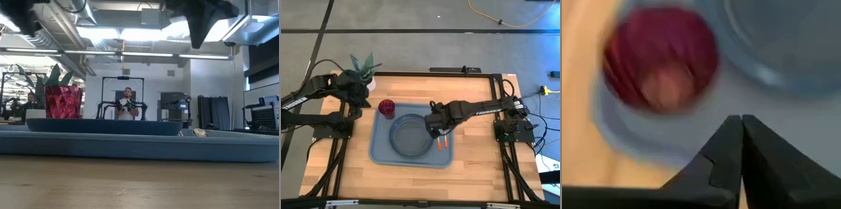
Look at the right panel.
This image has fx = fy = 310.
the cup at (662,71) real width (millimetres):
88
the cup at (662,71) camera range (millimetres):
241
